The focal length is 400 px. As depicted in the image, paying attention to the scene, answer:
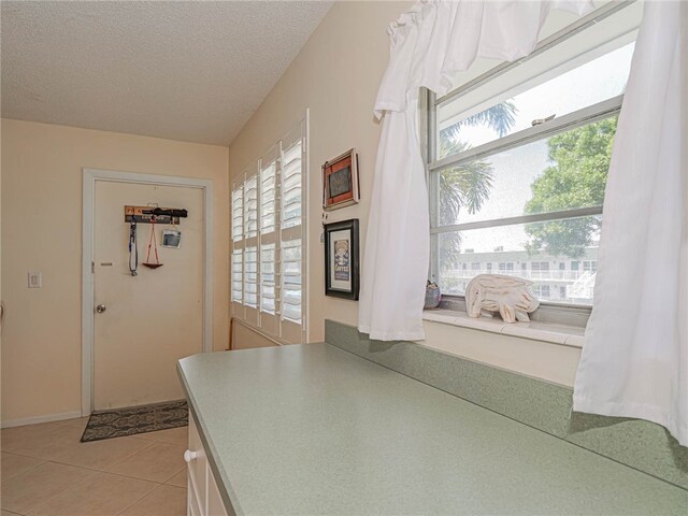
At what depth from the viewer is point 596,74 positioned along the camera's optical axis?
0.90m

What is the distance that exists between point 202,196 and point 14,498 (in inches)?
98.1

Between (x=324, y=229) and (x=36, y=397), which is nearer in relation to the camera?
(x=324, y=229)

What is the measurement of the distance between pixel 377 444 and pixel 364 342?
28.8 inches

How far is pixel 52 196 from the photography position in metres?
3.21

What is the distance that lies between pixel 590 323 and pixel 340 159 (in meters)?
1.22

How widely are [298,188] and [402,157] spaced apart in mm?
1038

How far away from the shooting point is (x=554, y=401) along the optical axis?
83 centimetres

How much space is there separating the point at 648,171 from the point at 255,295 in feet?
8.30

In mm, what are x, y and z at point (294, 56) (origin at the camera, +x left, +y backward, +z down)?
(277, -2244, -1118)

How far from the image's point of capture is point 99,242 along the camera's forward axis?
3.39 m

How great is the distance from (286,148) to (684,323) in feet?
6.85

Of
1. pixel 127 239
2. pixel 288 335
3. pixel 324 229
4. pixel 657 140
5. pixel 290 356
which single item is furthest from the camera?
pixel 127 239

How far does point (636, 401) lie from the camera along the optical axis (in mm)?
657

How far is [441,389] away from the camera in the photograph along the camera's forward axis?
3.72 ft

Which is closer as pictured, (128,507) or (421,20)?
(421,20)

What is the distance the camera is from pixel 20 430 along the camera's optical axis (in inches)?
120

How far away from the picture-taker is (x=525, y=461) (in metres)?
0.72

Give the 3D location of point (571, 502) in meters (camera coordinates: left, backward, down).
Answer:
(-0.33, -0.59, 0.36)

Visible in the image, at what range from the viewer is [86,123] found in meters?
3.19

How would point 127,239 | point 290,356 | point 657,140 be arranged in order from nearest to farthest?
point 657,140, point 290,356, point 127,239

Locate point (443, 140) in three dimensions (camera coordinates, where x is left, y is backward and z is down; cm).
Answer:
(-33, -134, -39)

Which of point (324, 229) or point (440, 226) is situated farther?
point (324, 229)
